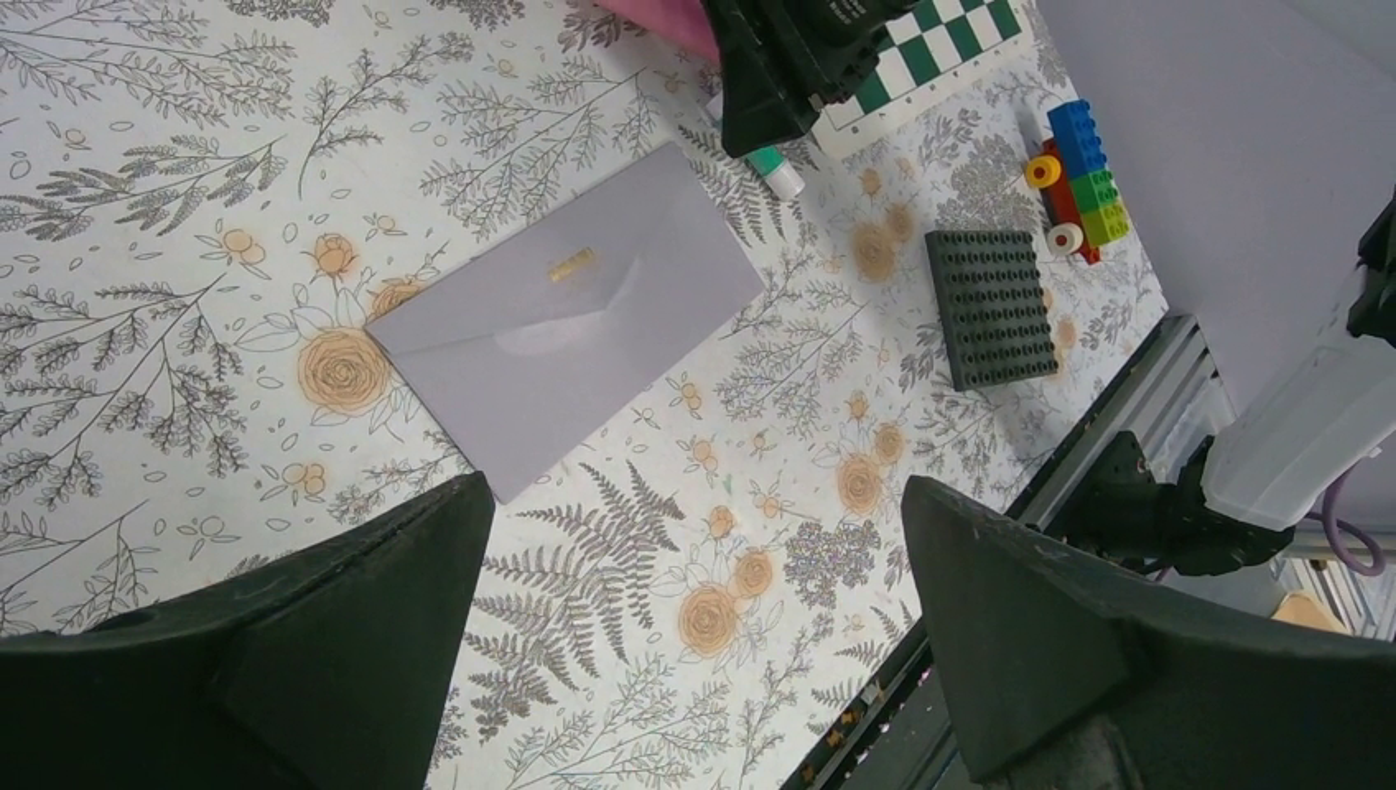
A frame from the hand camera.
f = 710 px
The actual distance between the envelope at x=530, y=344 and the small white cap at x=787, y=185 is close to 8.2 in.
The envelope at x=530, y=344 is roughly 4.3 in across.
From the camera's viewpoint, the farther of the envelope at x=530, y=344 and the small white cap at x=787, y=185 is the small white cap.
